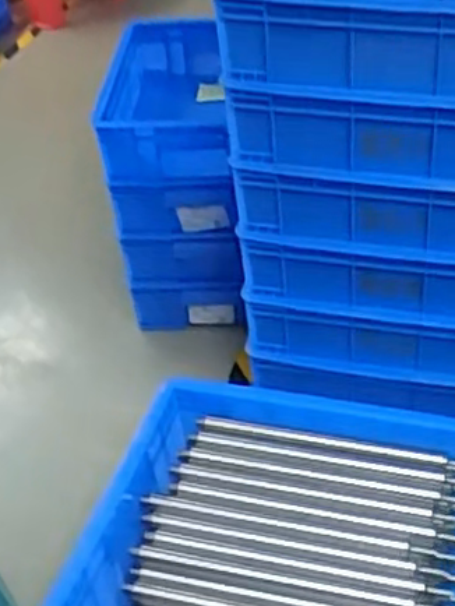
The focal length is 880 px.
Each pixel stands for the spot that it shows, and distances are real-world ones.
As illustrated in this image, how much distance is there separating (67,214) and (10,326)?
34.0cm

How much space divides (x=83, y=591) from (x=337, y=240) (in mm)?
519

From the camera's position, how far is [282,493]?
83.5cm

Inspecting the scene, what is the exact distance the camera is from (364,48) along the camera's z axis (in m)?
0.928

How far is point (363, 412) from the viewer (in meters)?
0.873

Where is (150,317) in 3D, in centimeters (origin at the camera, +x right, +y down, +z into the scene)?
(-13.6, 2.9, 161.5)

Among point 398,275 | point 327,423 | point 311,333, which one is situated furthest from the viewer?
point 311,333

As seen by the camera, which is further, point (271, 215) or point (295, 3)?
point (271, 215)

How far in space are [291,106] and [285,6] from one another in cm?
11.4

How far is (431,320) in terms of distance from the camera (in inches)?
43.86

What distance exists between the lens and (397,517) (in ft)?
2.627

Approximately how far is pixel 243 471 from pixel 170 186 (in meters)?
0.670

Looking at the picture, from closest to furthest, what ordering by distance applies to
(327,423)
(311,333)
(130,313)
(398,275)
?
(327,423)
(398,275)
(311,333)
(130,313)

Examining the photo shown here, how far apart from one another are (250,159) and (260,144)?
0.095 ft

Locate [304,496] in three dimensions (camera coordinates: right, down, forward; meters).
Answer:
(0.075, 0.185, 0.833)

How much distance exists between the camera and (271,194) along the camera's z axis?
3.571 feet

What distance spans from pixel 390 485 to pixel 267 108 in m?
0.448

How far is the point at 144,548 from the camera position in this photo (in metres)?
0.807

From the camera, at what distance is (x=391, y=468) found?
0.834m

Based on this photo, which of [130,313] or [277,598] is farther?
[130,313]

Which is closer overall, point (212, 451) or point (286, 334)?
point (212, 451)

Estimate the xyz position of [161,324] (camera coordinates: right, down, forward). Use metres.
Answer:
(-0.116, 0.041, 1.619)

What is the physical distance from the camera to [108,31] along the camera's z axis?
282.8cm
